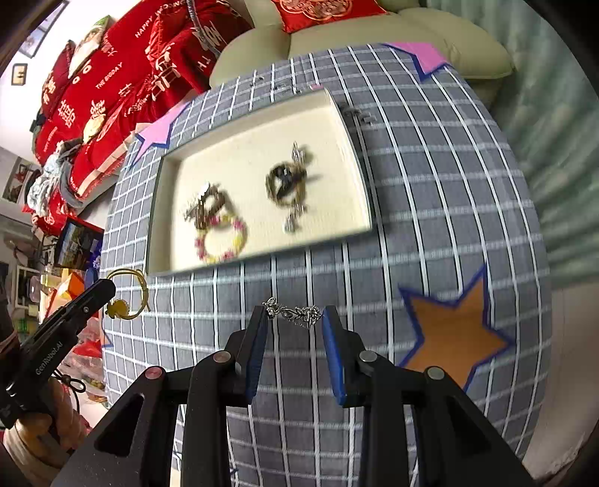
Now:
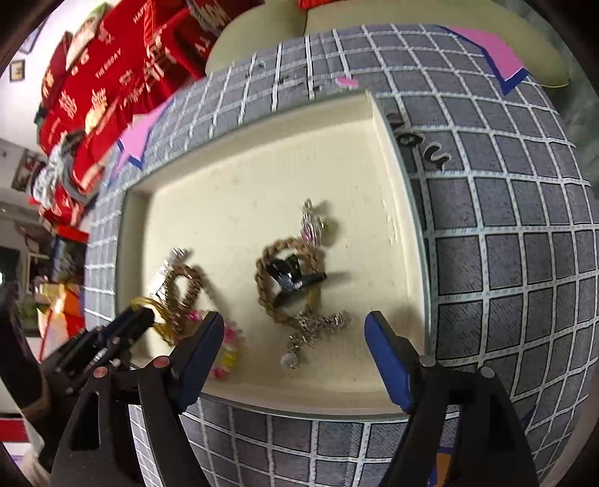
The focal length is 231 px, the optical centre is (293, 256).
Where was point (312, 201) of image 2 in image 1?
[297, 143]
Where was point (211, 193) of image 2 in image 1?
[233, 151]
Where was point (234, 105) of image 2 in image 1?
[244, 103]
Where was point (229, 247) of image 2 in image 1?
[247, 176]
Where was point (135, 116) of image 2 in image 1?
[138, 124]
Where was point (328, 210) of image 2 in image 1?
[306, 148]
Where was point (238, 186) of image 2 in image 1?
[252, 145]
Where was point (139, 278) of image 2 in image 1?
[168, 216]
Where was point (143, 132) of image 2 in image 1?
[166, 125]
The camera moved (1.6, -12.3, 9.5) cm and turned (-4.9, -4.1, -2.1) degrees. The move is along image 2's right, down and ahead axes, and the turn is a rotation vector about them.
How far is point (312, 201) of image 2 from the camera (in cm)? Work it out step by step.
Same point in image 1: (297, 143)
Lens distortion: too large to triangulate
Depth by eye ≈ 16.3 cm
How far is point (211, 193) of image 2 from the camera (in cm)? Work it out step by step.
Same point in image 1: (233, 151)
Lens distortion: too large to triangulate
Depth by eye ≈ 20.2 cm
